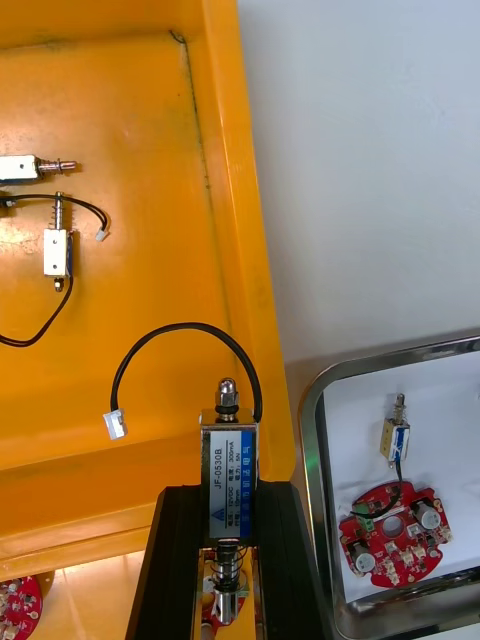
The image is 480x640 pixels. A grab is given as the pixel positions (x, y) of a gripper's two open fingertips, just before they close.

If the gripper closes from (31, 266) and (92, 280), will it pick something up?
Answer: Yes

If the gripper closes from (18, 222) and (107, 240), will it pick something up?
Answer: Yes

